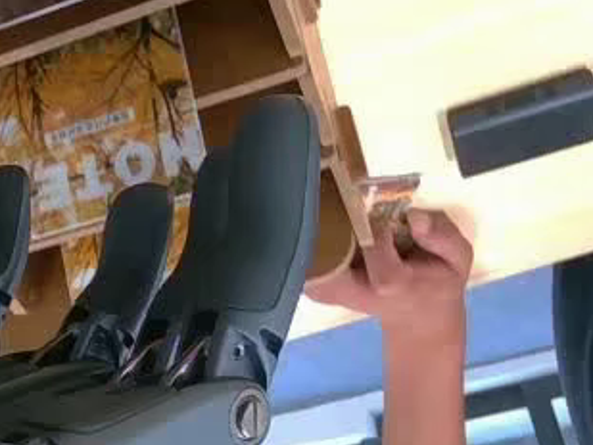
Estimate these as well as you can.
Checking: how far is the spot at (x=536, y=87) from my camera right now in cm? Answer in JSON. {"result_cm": 43.2}
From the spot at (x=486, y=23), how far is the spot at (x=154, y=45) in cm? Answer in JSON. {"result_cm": 23.8}
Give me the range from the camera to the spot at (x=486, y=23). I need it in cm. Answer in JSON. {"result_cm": 38.6}
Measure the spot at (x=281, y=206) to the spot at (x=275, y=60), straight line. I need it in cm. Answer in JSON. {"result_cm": 5.0}
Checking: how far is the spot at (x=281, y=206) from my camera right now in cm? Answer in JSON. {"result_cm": 14.7}
